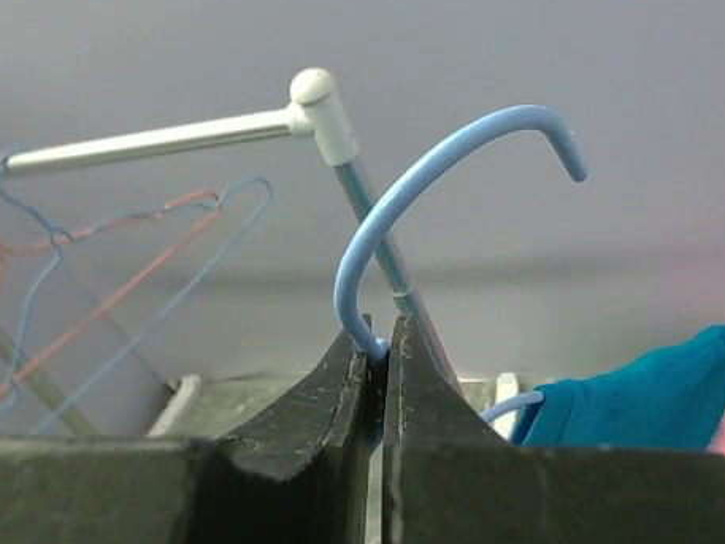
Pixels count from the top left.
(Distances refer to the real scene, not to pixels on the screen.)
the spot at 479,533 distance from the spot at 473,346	85.5 cm.
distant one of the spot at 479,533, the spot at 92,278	The spot at 92,278.
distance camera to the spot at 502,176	67.2 cm.
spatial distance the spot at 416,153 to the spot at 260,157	19.6 cm.
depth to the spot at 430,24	57.6 cm.
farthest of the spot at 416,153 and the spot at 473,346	The spot at 473,346.
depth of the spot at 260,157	75.8 cm.
